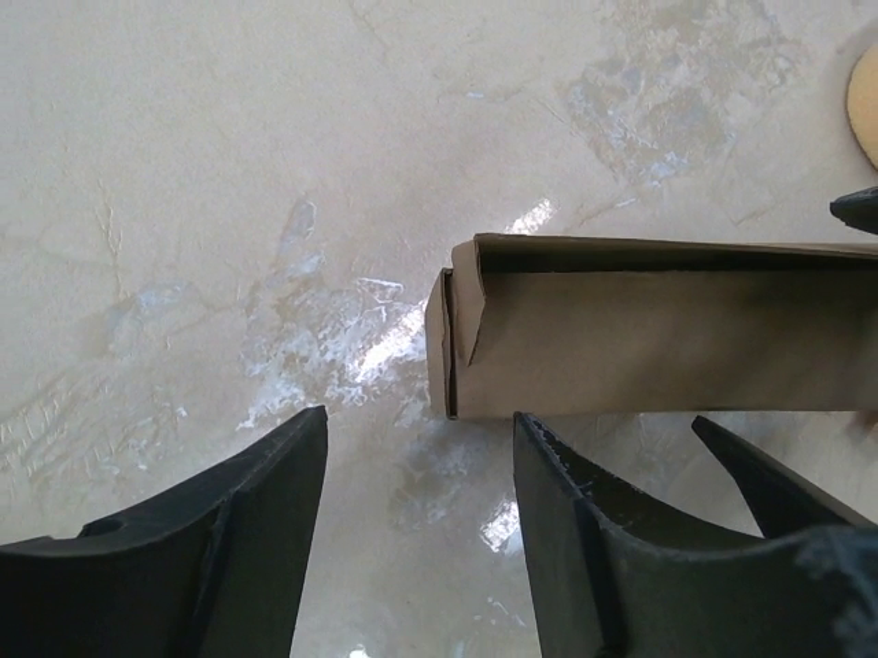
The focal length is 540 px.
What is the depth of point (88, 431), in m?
0.249
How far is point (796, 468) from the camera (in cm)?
27.2
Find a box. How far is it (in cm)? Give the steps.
Pixel: (546, 325)
Edge pixels: (651, 241), (651, 410)
Span in the image = 410 - 241 = 169 px
True span ≈ 5.7 cm
Distance from the camera = focal length * true span / span in the image = 540 * 5.7 / 169 = 18.2 cm
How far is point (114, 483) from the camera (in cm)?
24.6
